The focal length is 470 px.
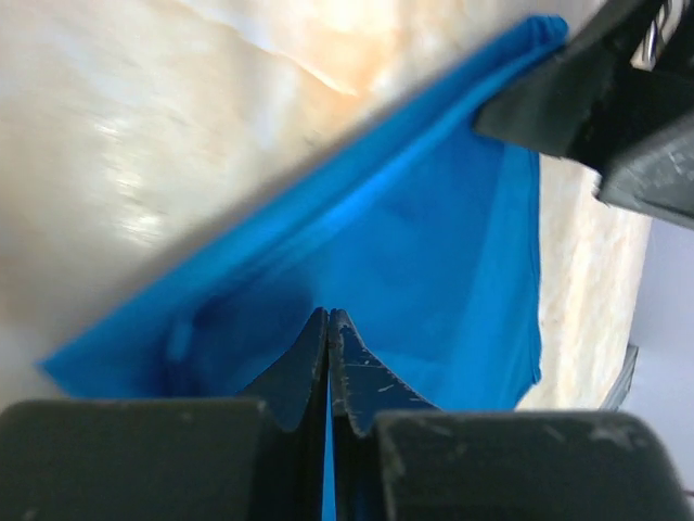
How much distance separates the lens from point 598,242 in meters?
0.423

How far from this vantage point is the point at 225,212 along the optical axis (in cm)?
12.5

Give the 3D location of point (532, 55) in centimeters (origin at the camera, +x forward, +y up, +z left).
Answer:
(21.9, 9.5, -8.6)

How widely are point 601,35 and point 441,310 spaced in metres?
0.141

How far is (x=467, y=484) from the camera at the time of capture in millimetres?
31

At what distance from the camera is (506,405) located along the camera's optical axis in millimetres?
322

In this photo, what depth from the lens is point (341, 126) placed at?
0.494ft

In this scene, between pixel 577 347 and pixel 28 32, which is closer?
pixel 28 32

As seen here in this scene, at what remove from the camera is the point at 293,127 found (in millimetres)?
136

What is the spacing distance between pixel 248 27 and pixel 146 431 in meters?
0.112

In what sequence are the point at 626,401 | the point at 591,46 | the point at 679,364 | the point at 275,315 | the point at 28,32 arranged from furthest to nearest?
the point at 626,401
the point at 679,364
the point at 591,46
the point at 275,315
the point at 28,32

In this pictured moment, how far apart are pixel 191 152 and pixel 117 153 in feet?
0.059

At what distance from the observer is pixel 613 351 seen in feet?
1.961

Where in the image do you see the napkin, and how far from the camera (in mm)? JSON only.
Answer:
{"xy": [426, 250], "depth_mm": 202}

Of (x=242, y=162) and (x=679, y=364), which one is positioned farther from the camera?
(x=679, y=364)

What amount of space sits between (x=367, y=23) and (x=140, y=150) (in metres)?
0.086

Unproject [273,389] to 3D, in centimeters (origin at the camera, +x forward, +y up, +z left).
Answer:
(8.4, -2.3, 1.3)

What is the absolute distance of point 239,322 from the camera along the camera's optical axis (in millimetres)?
134
